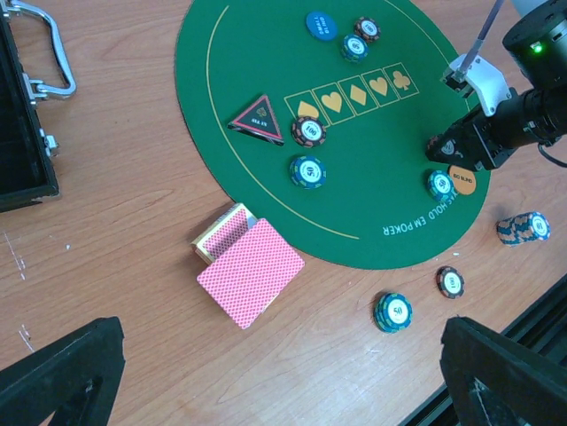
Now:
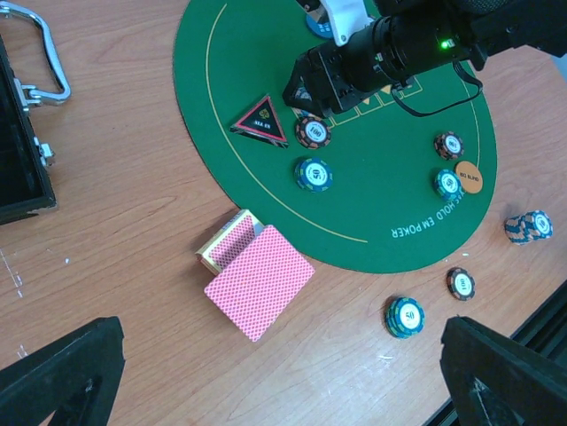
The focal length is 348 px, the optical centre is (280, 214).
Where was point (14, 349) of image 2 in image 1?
[16, 328]
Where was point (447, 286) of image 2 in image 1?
[437, 284]
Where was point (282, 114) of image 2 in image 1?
[279, 112]
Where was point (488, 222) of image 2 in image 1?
[480, 223]
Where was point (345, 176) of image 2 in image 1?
[339, 174]
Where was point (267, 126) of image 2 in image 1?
[264, 124]
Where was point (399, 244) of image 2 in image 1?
[390, 242]
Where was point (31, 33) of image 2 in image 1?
[40, 30]
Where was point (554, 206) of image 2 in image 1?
[547, 209]
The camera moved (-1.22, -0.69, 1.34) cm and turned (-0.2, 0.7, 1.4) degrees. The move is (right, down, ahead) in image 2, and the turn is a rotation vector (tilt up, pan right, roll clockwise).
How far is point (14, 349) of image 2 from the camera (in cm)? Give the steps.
In image 1: (16, 328)
Lens distortion: small
Without the rotation = (16, 328) rotated by (0.2, -0.7, -1.4) degrees = (12, 334)
Disparity in y = 334 - 349 = -15 px
Pixels from centre = 334 - 214 = 120 px
Depth = (focal length * move down - pixels from centre * move ahead) / disparity = (348 * (-0.69) - 120 * 1.34) / (-15) = (-240.12 - 160.8) / (-15) = -400.92 / (-15) = 26.7 cm
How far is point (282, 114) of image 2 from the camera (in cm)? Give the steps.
In image 1: (279, 112)
Lens distortion: small
Without the rotation = (279, 112) rotated by (0.2, -0.7, -1.4) degrees = (272, 111)
Disparity in x = 272 - 282 = -10 px
Pixels from centre = 272 - 280 = -8 px
Depth = (focal length * move right - pixels from centre * move ahead) / disparity = (348 * (-1.22) - (-8) * 1.34) / (-10) = (-424.56 - (-10.72)) / (-10) = -413.84 / (-10) = 41.4 cm
